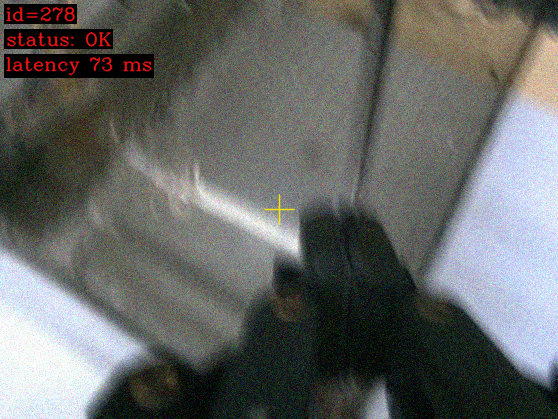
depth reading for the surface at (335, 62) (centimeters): 27.0
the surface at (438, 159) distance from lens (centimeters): 24.0
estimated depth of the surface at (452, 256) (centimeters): 21.5
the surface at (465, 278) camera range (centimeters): 21.0
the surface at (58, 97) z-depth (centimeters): 18.4
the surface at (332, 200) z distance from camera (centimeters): 23.1
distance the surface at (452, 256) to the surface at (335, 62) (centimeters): 14.7
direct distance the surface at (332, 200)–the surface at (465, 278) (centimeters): 8.3
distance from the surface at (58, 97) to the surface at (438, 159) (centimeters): 20.3
